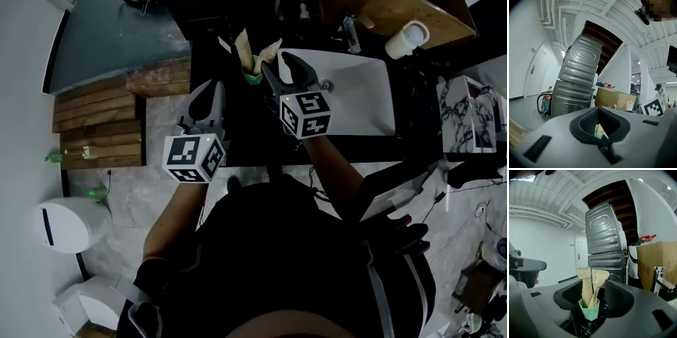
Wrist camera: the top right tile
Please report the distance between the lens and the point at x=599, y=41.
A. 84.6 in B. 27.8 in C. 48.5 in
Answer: C.
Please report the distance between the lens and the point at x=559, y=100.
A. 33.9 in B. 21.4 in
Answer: B.
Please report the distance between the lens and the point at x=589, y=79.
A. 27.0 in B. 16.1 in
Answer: A.
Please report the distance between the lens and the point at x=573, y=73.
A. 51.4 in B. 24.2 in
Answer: B.
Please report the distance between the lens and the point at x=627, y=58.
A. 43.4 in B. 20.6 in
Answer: A.
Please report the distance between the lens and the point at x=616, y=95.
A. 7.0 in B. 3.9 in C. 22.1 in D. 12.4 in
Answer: C.
